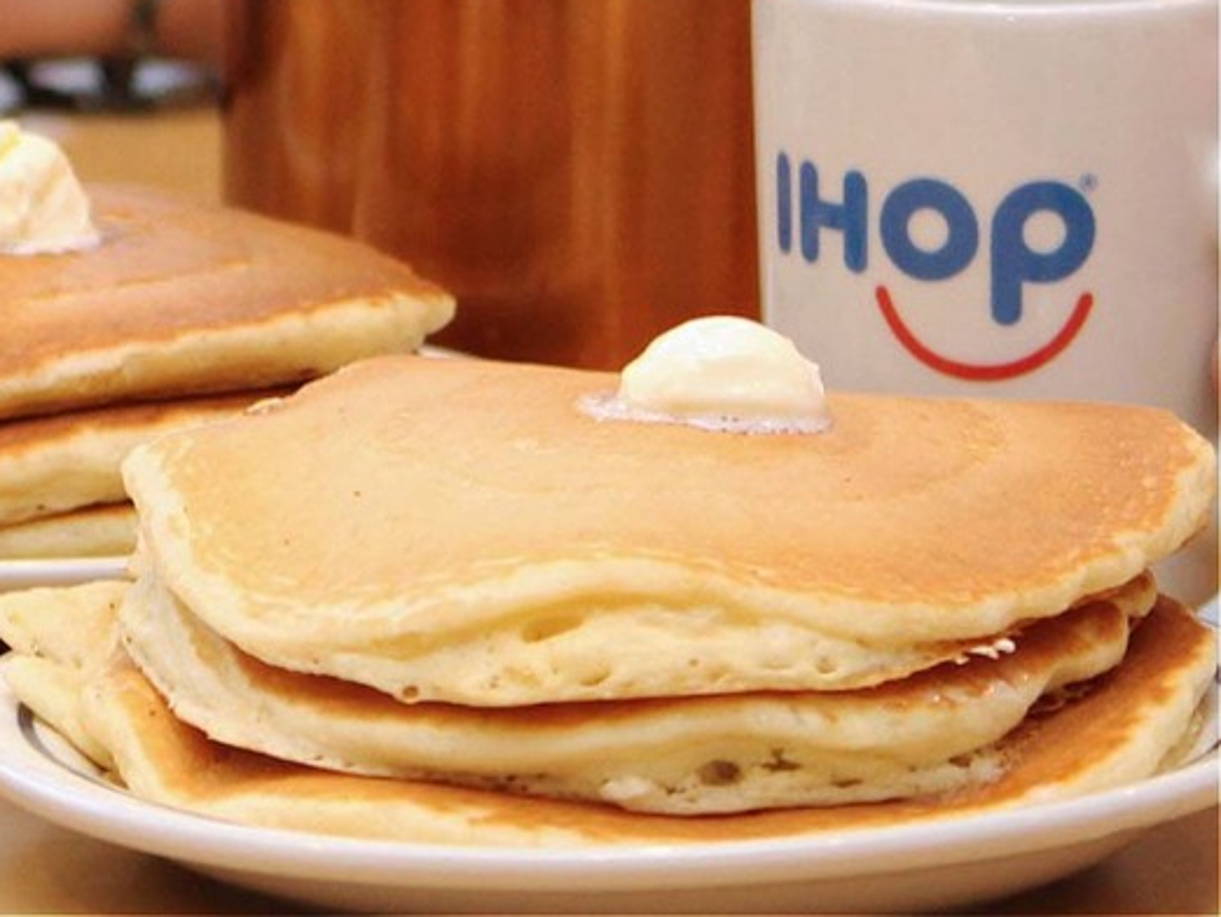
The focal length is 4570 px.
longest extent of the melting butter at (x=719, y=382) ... 2.9cm
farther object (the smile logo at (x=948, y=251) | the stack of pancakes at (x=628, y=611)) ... the smile logo
